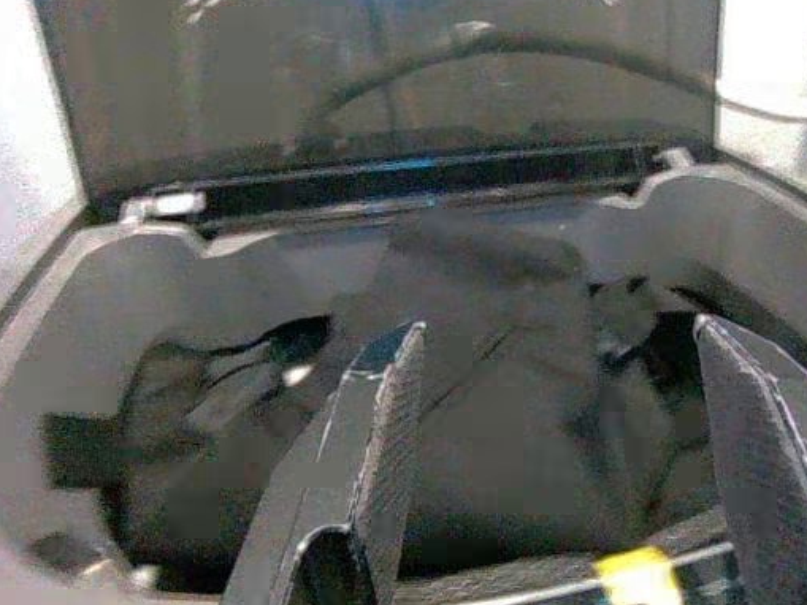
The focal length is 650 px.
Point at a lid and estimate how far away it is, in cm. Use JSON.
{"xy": [244, 26], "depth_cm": 38.5}
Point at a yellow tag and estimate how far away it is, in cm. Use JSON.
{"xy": [636, 577], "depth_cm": 18.3}
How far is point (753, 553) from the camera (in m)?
0.083
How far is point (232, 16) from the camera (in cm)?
38.1
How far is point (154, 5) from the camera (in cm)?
36.7
